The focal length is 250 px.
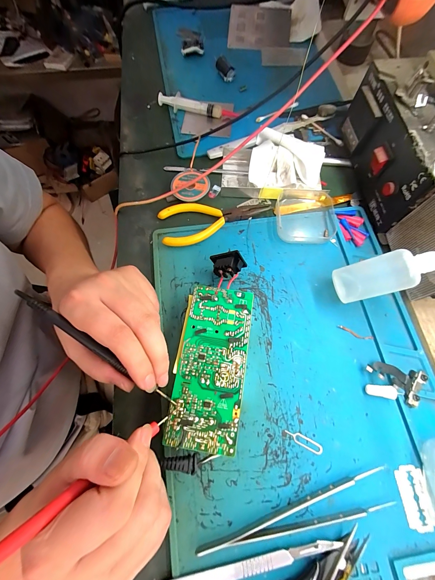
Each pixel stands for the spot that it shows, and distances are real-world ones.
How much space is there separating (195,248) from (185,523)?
240 millimetres

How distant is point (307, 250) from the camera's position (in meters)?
0.273

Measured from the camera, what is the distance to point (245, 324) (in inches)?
8.72

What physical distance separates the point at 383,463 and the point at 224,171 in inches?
13.32

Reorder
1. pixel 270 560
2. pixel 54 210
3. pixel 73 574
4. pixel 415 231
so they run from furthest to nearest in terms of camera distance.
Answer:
1. pixel 54 210
2. pixel 415 231
3. pixel 270 560
4. pixel 73 574

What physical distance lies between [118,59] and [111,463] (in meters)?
1.030

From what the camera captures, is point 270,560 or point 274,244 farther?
point 274,244

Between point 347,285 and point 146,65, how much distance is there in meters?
0.453

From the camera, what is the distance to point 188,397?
199 millimetres

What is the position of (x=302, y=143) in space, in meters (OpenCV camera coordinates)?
(0.108, -0.186, 0.313)

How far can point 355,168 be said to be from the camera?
11.85 inches

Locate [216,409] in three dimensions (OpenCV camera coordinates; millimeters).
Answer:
(-1, 95, 197)

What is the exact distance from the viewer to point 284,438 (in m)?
0.210

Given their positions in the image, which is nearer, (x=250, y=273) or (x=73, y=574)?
(x=73, y=574)

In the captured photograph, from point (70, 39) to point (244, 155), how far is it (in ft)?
2.933

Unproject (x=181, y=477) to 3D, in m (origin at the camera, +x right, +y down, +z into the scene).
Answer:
(-0.029, 0.152, 0.199)

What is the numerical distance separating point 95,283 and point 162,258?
0.300ft

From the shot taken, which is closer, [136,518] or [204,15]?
[136,518]

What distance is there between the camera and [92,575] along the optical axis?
126mm

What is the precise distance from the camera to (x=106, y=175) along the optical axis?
45.19 inches

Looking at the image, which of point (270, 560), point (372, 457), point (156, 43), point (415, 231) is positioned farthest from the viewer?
point (156, 43)

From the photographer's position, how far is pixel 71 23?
2.431 ft

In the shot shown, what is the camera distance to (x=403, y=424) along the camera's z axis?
0.211 meters
